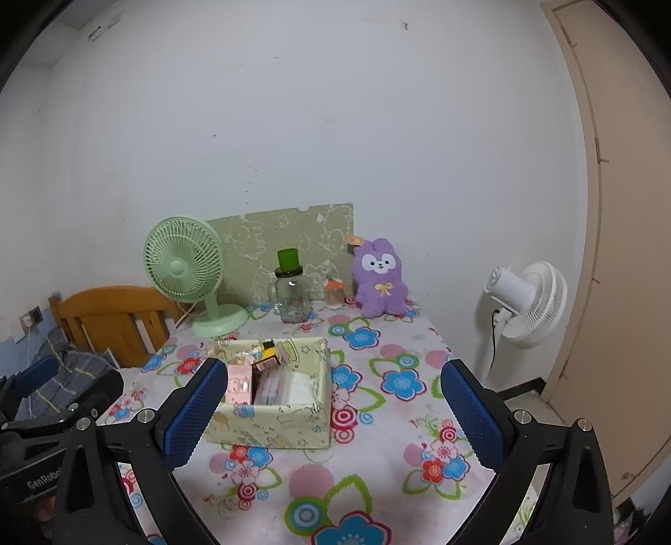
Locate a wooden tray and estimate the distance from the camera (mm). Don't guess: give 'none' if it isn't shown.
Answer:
none
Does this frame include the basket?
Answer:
yes
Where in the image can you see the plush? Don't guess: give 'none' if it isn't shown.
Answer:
<380, 279>
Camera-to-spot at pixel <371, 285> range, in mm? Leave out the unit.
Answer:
655
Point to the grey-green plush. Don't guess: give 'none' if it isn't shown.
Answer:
none
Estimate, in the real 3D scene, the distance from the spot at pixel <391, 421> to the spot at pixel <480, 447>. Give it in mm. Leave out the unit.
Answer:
321
